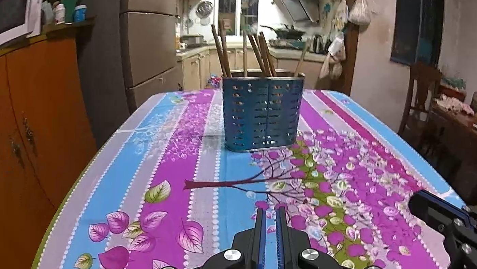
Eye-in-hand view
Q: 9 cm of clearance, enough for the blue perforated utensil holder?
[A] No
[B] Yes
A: [A] No
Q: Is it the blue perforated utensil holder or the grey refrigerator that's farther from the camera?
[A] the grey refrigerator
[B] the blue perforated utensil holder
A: [A] the grey refrigerator
